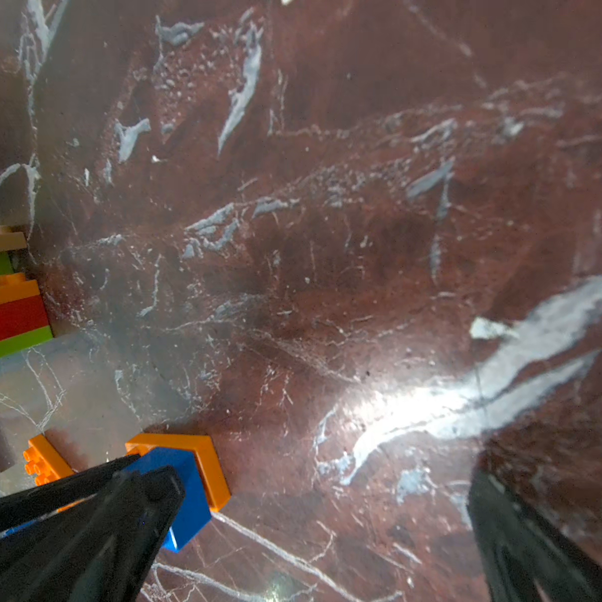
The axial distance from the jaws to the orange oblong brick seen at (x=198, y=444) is 2.1 inches.
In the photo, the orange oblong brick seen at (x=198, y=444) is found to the left of the gripper.
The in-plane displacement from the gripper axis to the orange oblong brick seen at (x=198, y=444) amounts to 2.0 inches to the left and 1.7 inches down.
